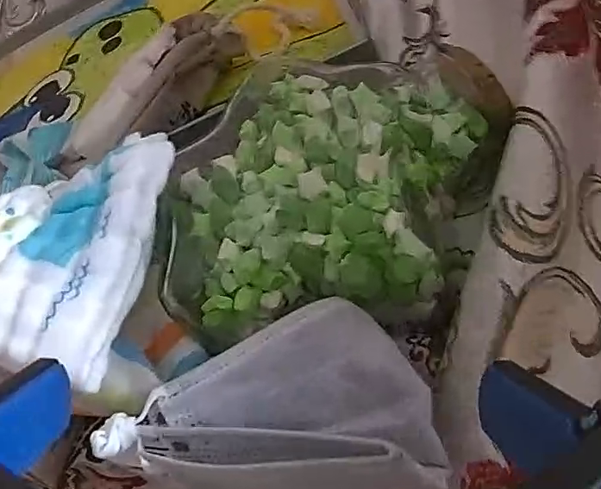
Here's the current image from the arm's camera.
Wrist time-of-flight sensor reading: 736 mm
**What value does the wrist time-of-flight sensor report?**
736 mm

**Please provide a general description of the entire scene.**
A clear container filled with small green and pale pieces, some of them star-shaped, sits among several soft items. A greyish pouch with a white knotted cord lies in front of it, and a folded white cloth with turquoise areas is on the left. Patterned fabric runs along the right, a brightly coloured cartoon picture is visible at the upper left, and two blue gripper tips appear at the lower edges.

**Tell me how far it is between the surface at 530,391 and the surface at 18,33.**
57.4 cm.

**Can you tell if the folded white cloth at 53,268 is closer to the camera than the surface at 524,449?**
No.

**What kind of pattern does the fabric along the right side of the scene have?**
Dark, curling scrollwork with some red areas.

